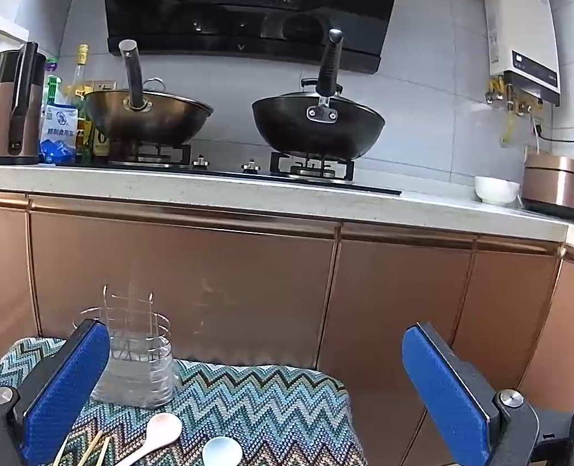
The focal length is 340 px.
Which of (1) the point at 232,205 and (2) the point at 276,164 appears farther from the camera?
(2) the point at 276,164

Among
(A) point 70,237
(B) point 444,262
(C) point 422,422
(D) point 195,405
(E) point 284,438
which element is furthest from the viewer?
(C) point 422,422

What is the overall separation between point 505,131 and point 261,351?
4.094 ft

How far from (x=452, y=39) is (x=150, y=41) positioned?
109.0cm

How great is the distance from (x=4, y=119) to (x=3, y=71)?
113 millimetres

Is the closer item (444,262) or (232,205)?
(232,205)

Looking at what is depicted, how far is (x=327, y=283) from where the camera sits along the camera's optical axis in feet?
1.93

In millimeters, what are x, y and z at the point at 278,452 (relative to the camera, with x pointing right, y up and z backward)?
(-5, -294, -394)

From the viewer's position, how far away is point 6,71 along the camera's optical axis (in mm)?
484

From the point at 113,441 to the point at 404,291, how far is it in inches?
21.21

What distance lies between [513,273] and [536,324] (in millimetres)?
196

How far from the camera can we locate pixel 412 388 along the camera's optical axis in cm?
66.6

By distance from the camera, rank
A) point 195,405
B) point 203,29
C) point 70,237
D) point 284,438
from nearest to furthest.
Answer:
point 284,438 → point 195,405 → point 70,237 → point 203,29

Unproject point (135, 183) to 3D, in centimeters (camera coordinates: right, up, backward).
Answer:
(-24.1, 7.9, -51.0)

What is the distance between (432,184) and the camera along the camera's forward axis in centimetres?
115.7

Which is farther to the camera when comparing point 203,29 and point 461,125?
point 461,125

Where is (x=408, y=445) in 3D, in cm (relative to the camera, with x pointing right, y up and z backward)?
(31.6, -53.3, -71.1)

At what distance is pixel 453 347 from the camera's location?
65.5 cm

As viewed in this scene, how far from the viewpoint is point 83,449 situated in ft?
1.06

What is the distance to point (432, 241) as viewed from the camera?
1.948 feet

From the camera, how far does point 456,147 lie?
1.15m

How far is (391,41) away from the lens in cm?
104.4

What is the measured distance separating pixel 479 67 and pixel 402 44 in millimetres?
348
